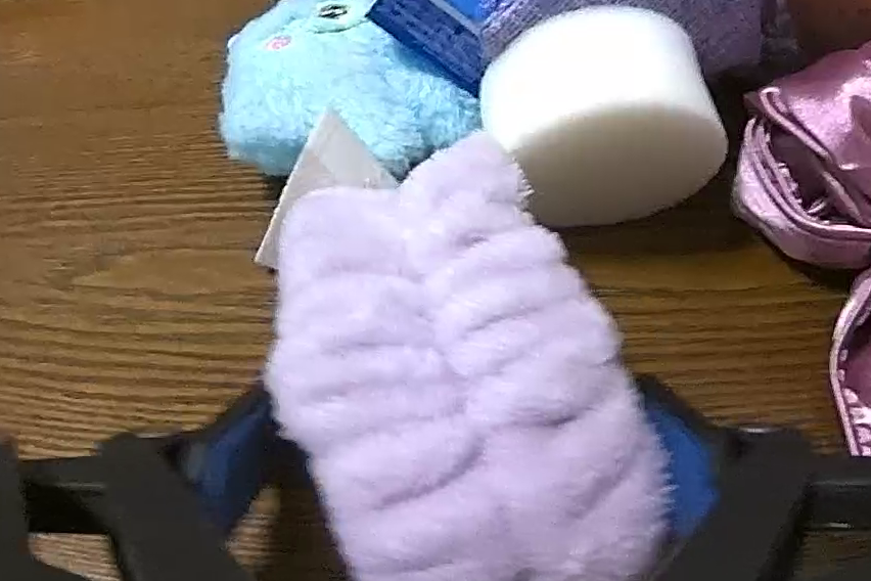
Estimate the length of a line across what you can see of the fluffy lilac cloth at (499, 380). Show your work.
True size ≈ 5.4 cm
Endpoints: (308, 452), (618, 337)
Size in pixels = √((618 − 308)² + (452 − 337)²) = 331 px
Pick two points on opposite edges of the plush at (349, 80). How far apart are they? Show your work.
True size ≈ 6.8 cm
Endpoints: (225, 79), (451, 81)
Size in pixels = √((451 − 225)² + (81 − 79)²) = 226 px
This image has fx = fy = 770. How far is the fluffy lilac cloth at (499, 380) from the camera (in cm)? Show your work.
Depth = focal length × true size ÷ size in pixels = 770 × 5.4 ÷ 331 = 12.6 cm
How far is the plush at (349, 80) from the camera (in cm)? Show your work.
Depth = focal length × true size ÷ size in pixels = 770 × 6.8 ÷ 226 = 23.2 cm
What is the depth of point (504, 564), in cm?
10.4
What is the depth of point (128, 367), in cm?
17.9
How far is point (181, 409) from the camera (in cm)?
16.9
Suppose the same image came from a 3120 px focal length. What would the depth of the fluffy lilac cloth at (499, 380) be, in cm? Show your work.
Depth = focal length × true size ÷ size in pixels = 3120 × 5.4 ÷ 331 = 50.9 cm
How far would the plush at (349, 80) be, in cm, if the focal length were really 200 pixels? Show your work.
Depth = focal length × true size ÷ size in pixels = 200 × 6.8 ÷ 226 = 6.0 cm
